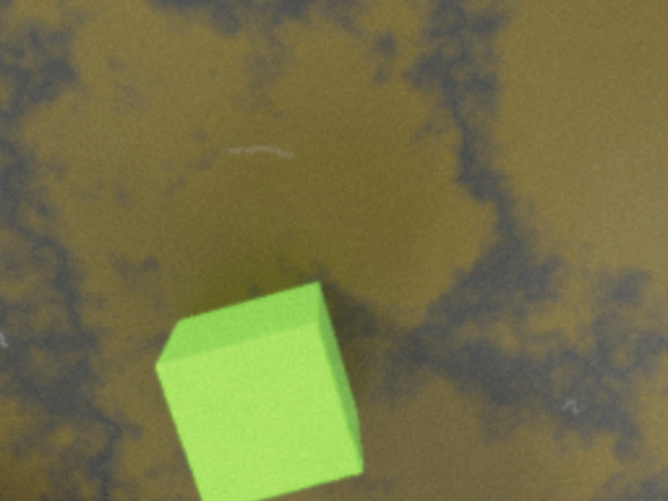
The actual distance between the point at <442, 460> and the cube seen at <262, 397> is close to 50mm.
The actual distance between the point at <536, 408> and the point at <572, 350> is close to 14mm.
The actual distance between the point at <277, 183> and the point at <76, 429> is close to 63mm.
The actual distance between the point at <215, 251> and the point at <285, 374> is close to 34mm.
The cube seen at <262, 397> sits 156mm from the camera.
